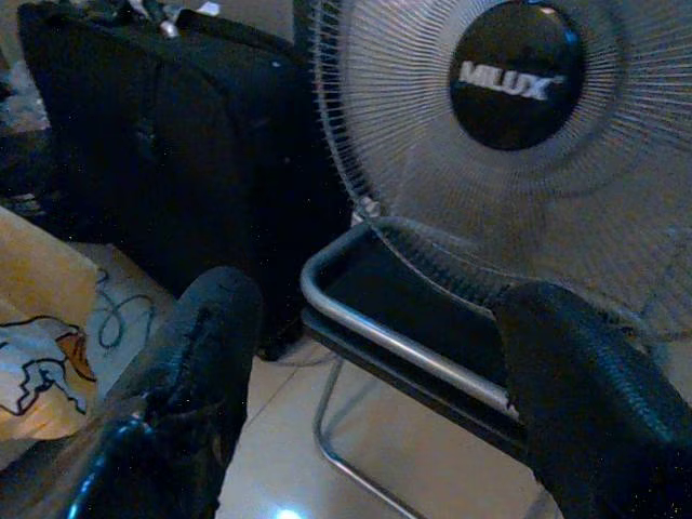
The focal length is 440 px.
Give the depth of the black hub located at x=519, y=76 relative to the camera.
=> 11.0 inches
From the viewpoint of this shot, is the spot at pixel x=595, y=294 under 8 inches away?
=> nope
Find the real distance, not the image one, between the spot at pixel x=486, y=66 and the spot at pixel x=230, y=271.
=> 10.4 inches
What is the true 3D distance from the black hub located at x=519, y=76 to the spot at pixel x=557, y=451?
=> 10.4 inches
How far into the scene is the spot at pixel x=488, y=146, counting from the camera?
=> 12.5 inches
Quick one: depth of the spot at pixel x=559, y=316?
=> 3.1 inches
